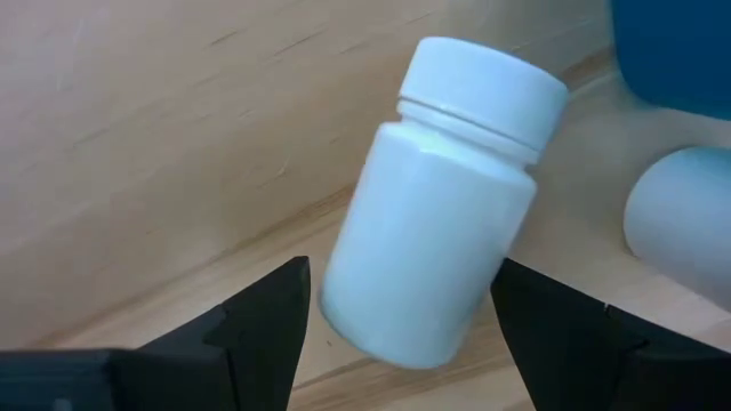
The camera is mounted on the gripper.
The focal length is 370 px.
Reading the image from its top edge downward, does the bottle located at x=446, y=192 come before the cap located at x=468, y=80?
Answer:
no
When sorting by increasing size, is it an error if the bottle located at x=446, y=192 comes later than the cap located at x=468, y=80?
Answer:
no
